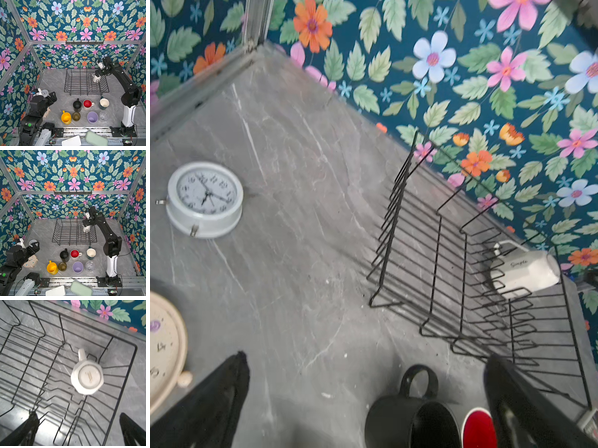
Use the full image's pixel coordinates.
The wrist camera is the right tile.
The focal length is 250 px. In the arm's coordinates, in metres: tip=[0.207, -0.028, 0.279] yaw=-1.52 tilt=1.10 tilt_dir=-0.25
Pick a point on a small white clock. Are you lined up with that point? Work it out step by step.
Small white clock: pixel (205, 200)
Where the gripper would land if lowered vertically: (248, 386)
Error right in the image ≈ -0.100 m
Error up in the image ≈ 0.188 m
Image right, in the arm's axes = (cos(yaw), sin(yaw)) = (cos(-1.52), sin(-1.52)) = (0.051, -0.999)
Image up, in the arm's axes = (-sin(yaw), cos(yaw)) = (0.999, 0.051)
Move = error right × image right + error up × image up = -0.100 × (0.051, -0.999) + 0.188 × (0.999, 0.051) = (0.183, 0.109) m
New position = tip + move = (0.207, -0.028) + (0.183, 0.109) = (0.390, 0.081) m
Length of the move = √(0.183² + 0.109²) = 0.213 m
Lined up (within 0.02 m)? 0.213 ≥ 0.02, so no
